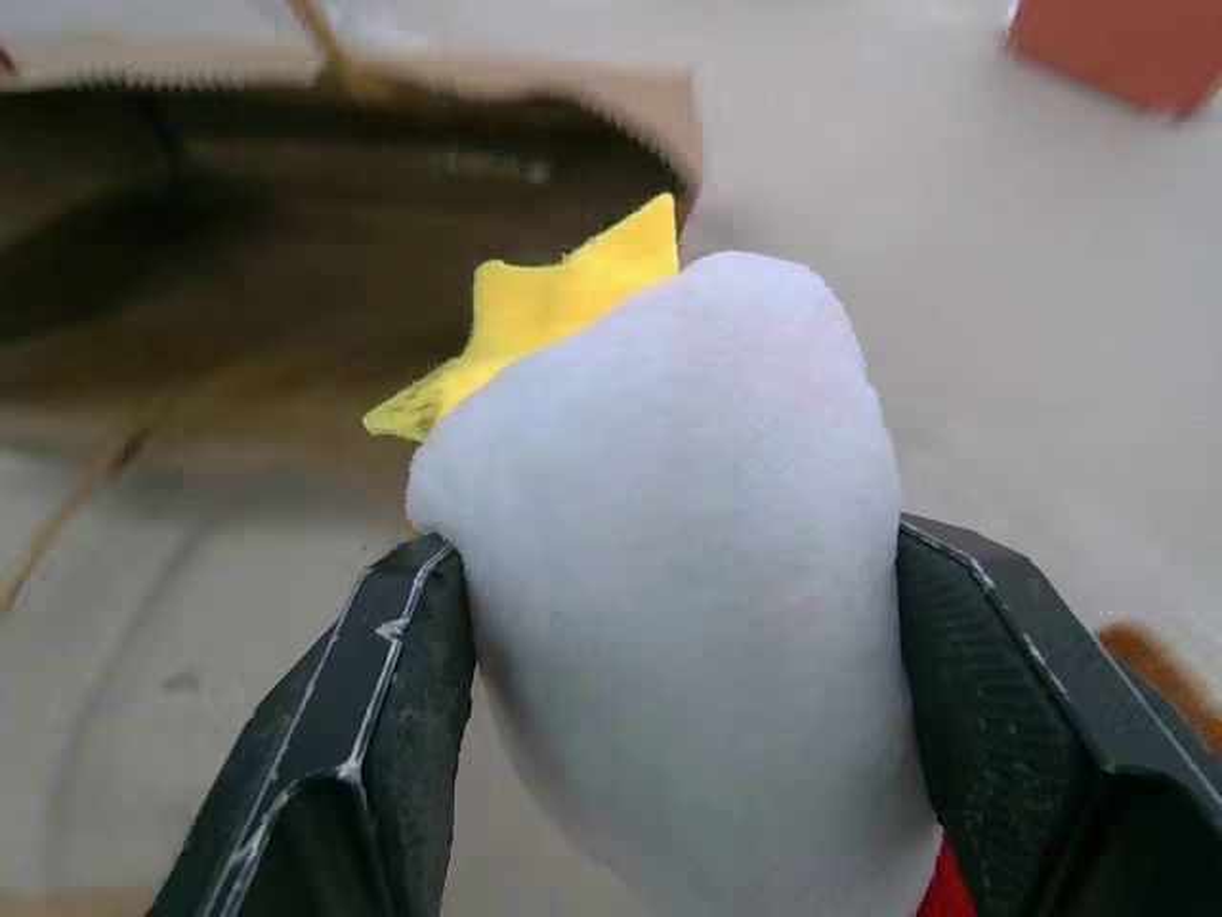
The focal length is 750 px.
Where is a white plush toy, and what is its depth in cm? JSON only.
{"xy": [663, 495], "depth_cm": 7.6}
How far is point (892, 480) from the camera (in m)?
0.086
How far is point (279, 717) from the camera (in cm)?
6.3
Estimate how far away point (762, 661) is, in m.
0.073
